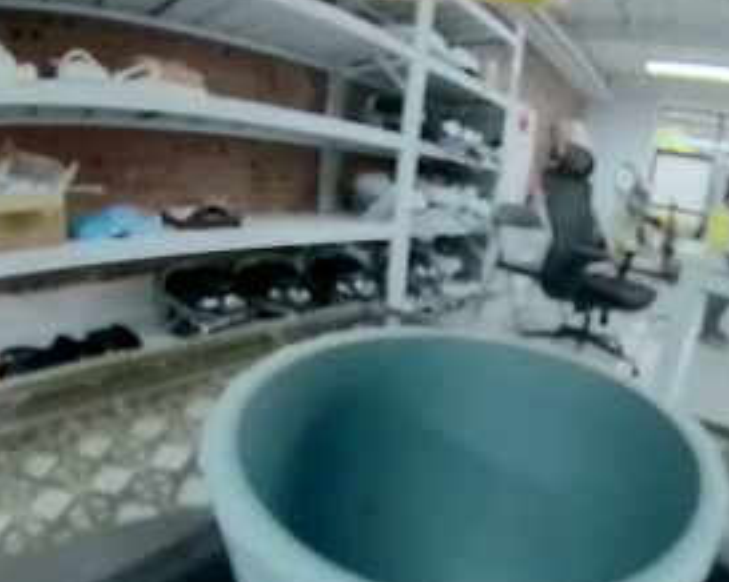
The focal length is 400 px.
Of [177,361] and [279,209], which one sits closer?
[177,361]

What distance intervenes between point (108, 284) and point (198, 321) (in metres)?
0.473

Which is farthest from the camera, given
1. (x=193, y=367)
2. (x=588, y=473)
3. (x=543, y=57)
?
(x=543, y=57)

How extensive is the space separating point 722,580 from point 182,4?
5.901 feet

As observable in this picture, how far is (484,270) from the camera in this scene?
2.577m

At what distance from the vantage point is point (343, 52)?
1773 millimetres

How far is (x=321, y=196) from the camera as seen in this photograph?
2225 millimetres

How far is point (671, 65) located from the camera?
119.61 inches

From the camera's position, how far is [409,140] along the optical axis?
177.3 centimetres

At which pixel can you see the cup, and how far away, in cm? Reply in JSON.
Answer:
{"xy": [460, 500], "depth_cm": 10.2}

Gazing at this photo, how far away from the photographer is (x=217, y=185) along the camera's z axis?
1.871 meters

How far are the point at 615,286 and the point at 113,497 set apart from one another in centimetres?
198.2

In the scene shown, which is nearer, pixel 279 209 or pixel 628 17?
pixel 279 209

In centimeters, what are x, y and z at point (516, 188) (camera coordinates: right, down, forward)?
(106.3, -74.7, 267.2)

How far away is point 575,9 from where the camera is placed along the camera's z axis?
3.135m

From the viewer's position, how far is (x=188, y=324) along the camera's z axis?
1450 mm

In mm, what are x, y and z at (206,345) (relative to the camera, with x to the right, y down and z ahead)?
(-156, 53, 395)

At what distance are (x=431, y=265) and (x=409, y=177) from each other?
2.349 ft
